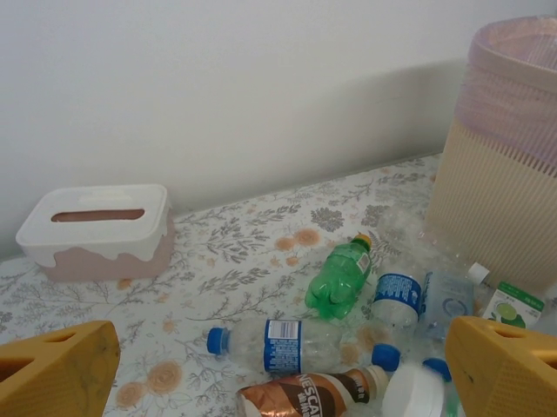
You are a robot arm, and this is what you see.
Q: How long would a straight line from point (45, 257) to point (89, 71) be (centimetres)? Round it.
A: 26 cm
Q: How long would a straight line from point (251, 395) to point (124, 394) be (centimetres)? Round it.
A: 16 cm
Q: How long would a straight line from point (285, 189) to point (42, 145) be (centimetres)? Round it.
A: 41 cm
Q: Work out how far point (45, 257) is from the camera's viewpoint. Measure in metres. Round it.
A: 0.46 m
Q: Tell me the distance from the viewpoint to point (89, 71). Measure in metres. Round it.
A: 0.46 m
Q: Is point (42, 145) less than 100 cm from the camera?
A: yep
